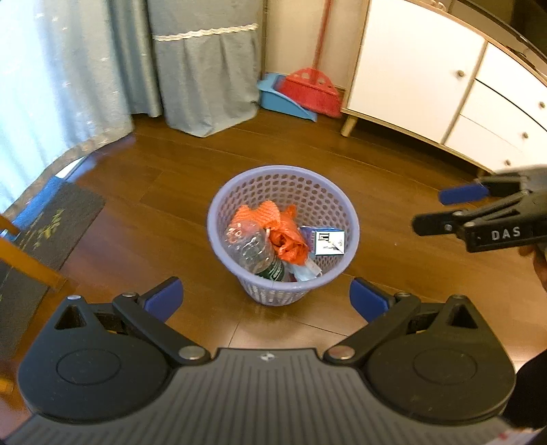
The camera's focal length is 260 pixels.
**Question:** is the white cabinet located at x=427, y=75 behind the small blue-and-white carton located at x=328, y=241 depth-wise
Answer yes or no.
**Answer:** Yes.

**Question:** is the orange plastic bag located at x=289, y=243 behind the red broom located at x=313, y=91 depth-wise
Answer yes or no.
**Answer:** No.

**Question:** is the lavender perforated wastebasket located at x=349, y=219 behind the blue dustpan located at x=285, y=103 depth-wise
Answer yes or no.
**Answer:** No.

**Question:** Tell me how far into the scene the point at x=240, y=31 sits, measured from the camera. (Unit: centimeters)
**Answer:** About 66.5 centimeters from the camera.

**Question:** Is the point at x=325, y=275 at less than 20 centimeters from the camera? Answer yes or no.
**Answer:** No.

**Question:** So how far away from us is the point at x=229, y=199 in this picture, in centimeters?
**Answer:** Roughly 44.3 centimeters.

